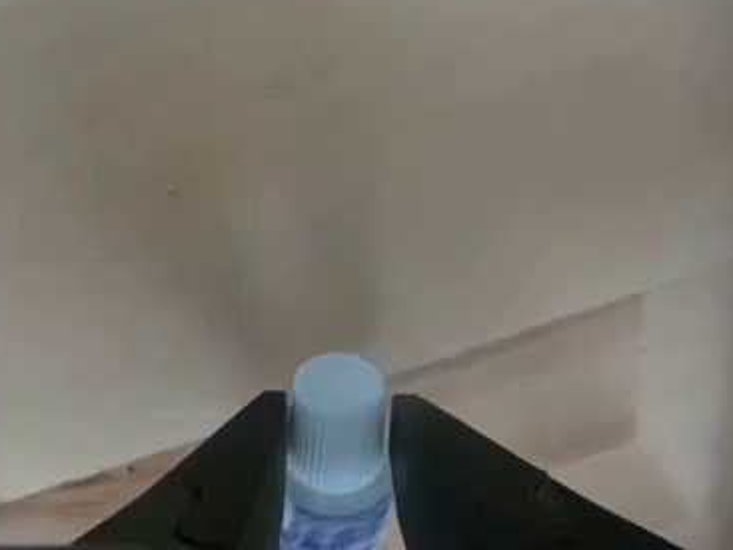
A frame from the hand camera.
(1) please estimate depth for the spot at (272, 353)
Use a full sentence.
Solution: Looking through the camera, the spot at (272, 353) is about 119 millimeters away.
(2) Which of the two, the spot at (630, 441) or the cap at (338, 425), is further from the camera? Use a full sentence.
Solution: Of the spot at (630, 441) and the cap at (338, 425), the one sitting further away is the spot at (630, 441).
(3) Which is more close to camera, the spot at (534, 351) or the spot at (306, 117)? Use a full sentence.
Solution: Comparing the spot at (534, 351) and the spot at (306, 117), the smaller distance from the camera belongs to the spot at (306, 117).
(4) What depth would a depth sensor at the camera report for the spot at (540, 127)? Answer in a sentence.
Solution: The distance between the camera and the spot at (540, 127) comes out to 105 millimeters.
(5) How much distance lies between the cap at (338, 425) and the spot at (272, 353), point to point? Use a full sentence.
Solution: The distance of the cap at (338, 425) from the spot at (272, 353) is about 21 millimeters.
